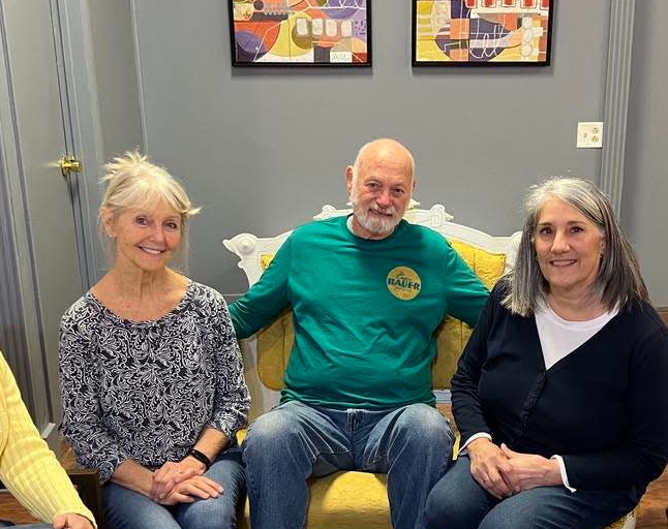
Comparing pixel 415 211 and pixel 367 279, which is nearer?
pixel 367 279

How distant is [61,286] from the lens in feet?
10.7

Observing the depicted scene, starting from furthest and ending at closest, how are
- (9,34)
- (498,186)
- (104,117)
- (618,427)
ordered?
(498,186) → (104,117) → (9,34) → (618,427)

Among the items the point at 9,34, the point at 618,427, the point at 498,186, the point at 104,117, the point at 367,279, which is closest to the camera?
the point at 618,427

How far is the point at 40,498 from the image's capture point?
1700mm

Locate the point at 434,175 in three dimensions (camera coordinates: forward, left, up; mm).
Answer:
(4183, -474, 418)

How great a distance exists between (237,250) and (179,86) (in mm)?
1659

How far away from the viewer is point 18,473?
170 centimetres

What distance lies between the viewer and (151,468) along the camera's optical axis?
6.53 ft

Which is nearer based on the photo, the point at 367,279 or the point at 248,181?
the point at 367,279

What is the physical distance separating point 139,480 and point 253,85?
2521 millimetres

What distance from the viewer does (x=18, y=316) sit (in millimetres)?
2804

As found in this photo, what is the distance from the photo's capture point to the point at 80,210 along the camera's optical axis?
3.46 metres

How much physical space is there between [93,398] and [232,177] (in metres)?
2.35

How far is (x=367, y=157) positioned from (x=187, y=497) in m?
0.91

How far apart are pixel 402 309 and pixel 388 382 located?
0.19 m

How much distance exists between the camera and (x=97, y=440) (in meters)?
1.93

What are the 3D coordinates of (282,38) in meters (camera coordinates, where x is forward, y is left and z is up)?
(4.02, 0.22, 1.00)

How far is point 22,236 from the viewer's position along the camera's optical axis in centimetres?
280

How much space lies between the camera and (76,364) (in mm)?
1941

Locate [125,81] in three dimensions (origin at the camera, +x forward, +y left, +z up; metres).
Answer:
(3.87, 0.89, 0.78)

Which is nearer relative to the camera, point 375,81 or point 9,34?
point 9,34

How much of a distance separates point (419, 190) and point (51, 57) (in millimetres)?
1755
